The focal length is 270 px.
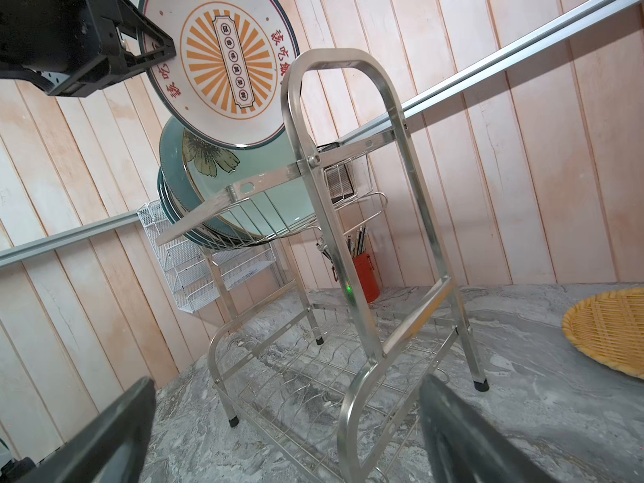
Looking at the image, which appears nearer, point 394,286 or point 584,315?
point 584,315

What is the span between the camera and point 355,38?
632mm

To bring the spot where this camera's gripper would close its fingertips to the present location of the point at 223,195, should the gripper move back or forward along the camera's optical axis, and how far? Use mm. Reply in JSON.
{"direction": "forward", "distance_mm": 94}

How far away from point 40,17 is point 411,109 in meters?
0.56

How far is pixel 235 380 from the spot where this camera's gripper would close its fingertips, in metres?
0.57

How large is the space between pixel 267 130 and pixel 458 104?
429 millimetres

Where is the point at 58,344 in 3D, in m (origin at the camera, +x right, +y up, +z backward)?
(-0.646, -0.237, -0.582)

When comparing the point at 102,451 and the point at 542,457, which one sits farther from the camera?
the point at 542,457

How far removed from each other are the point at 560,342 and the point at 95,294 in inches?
37.33

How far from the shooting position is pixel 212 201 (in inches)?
7.97

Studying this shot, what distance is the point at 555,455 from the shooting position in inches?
11.67

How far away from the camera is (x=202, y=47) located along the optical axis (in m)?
0.27

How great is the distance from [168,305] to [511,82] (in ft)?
3.08

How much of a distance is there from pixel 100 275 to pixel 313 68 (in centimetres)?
75.7

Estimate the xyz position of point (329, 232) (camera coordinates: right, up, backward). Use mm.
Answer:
(4, 7, -227)

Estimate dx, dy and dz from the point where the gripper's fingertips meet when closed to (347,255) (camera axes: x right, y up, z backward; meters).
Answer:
(0.033, 0.038, -0.139)

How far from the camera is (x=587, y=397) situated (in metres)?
0.34

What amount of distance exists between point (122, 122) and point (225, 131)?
2.287 ft

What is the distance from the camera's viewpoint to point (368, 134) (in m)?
0.64

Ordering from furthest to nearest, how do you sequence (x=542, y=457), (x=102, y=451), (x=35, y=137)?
(x=35, y=137) → (x=542, y=457) → (x=102, y=451)

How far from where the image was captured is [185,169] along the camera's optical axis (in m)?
0.28

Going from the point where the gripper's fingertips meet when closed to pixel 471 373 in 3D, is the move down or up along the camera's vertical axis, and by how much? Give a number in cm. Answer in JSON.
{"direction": "down", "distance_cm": 11.2}

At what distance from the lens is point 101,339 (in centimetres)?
64.4

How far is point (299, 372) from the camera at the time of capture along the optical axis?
1.762 feet

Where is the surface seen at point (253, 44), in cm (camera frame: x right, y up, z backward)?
(-8.0, 21.5, -30.1)

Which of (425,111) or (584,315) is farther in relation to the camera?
(425,111)

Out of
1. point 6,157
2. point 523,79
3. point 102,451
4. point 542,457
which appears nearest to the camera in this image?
point 102,451
